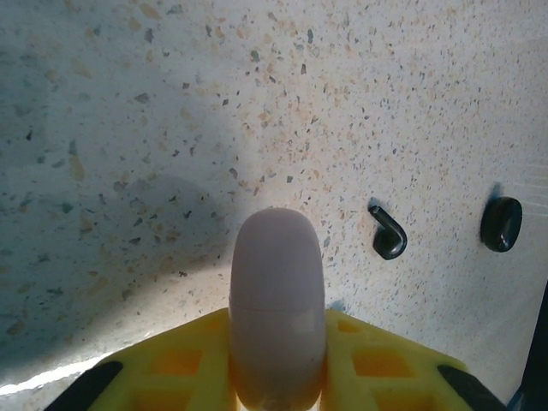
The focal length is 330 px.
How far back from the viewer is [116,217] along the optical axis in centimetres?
8.9

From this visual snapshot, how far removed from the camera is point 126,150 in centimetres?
8.7

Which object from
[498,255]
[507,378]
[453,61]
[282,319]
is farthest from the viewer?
[507,378]

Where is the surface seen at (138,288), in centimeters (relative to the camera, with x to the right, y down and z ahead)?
(-3.9, 2.4, 9.6)

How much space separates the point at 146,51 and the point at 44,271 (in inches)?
2.38

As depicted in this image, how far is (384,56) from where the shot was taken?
0.151 meters

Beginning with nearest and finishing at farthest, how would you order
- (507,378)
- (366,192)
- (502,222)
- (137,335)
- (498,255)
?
(137,335), (366,192), (502,222), (498,255), (507,378)

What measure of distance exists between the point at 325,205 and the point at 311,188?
13 millimetres

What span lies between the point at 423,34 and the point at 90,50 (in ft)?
0.520

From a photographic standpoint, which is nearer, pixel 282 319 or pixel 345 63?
pixel 282 319

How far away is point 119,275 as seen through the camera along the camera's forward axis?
92mm

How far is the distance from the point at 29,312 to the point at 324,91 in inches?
4.62

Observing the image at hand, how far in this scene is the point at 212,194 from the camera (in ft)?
0.350

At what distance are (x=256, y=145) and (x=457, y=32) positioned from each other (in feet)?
0.521

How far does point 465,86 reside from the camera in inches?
8.39

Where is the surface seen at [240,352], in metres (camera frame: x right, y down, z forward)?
(-0.007, 0.029, 0.065)

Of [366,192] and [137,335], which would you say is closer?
[137,335]

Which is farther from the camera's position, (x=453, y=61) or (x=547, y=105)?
(x=547, y=105)

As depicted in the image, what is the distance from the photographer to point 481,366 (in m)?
0.393

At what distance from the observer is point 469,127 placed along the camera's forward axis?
0.754ft

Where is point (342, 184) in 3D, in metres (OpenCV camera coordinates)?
(0.030, -0.009, 0.149)

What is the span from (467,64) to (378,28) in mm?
101

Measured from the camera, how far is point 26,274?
0.255 ft
